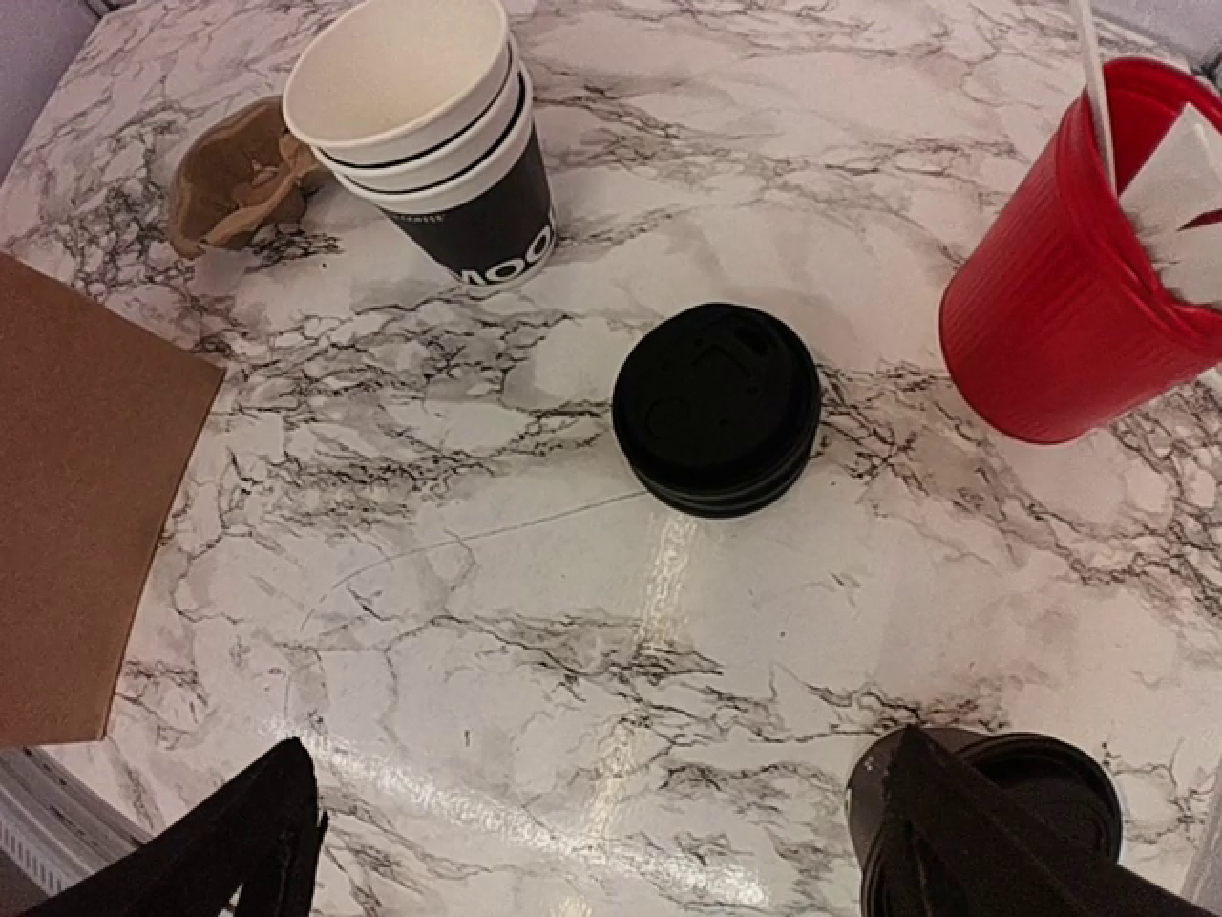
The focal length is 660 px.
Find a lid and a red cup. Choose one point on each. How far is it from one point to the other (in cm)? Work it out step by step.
Lid: at (715, 405), depth ≈ 25.8 cm
Red cup: at (1062, 329), depth ≈ 19.1 cm
Difference in the image plane ≈ 12.1 cm
Depth difference = 25.8 - 19.1 = 6.7 cm
Total distance = √(difference in the image plane² + depth difference²) = √(12.1² + 6.7²) = 13.8 cm
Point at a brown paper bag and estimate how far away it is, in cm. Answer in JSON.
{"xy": [104, 405], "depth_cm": 27.2}
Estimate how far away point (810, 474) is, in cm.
28.7
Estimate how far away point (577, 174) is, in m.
0.340
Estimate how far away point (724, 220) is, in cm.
32.0
